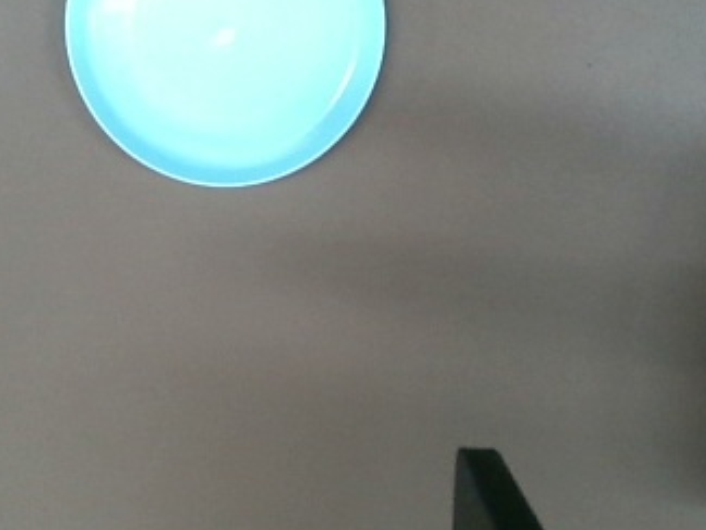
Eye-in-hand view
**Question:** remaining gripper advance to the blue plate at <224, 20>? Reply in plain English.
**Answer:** The along-axis distance from the fingertips to the blue plate at <224, 20> works out to 34.6 centimeters.

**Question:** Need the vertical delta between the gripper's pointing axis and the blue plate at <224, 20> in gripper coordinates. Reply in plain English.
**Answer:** Seen from the wrist camera, the blue plate at <224, 20> sits off the gripper axis vertically, at 12.5 centimeters up.

